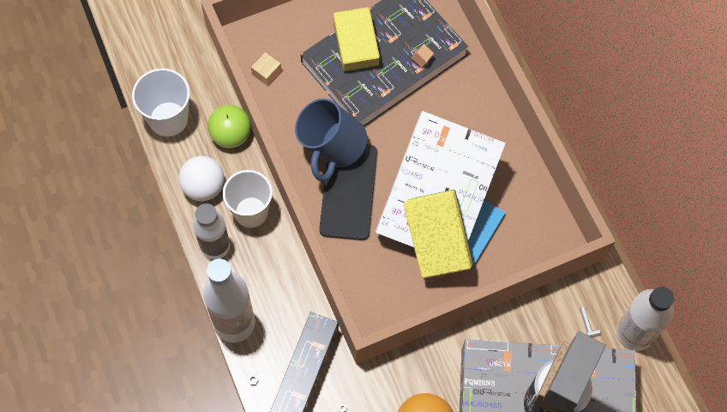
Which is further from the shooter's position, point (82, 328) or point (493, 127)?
point (82, 328)

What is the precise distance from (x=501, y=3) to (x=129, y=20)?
1.108 metres

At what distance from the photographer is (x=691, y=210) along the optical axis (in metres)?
2.202

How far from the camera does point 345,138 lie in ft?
5.798

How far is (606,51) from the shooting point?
2.309m

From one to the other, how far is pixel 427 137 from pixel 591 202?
0.832 feet

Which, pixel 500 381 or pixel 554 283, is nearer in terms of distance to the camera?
pixel 500 381

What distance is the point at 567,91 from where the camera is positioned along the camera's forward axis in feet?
8.472

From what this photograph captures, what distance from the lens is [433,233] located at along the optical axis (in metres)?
1.722

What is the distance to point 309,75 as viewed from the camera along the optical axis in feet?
6.227

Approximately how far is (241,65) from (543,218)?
52.4cm

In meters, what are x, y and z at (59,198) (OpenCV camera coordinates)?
(-0.656, -0.016, 2.629)

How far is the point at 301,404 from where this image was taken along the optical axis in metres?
1.665

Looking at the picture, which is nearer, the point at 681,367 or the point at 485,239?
the point at 485,239

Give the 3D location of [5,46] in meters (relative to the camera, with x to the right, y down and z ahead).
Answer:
(-0.813, -0.361, 2.766)

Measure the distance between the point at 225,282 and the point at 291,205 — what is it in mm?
231

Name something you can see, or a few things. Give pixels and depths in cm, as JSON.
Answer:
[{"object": "cup", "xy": [163, 100], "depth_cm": 187.0}, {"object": "sponge", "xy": [356, 39], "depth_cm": 184.4}]

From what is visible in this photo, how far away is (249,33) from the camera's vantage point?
6.316 feet
